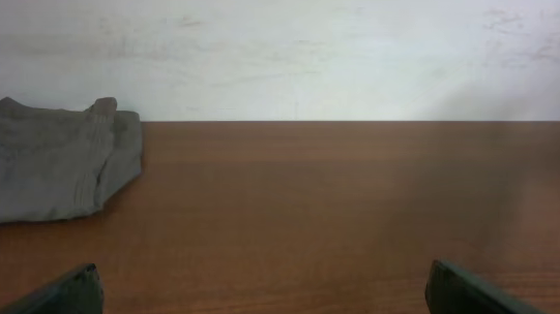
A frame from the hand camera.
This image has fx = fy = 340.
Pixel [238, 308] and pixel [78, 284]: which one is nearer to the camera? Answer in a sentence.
Looking at pixel [238, 308] and pixel [78, 284], the camera sits closer to pixel [78, 284].
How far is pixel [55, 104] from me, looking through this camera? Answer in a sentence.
From where the picture was taken, pixel [55, 104] is about 22.2in away.
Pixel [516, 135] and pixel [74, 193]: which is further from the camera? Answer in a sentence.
Depth comparison of pixel [516, 135] and pixel [74, 193]: the farther is pixel [516, 135].
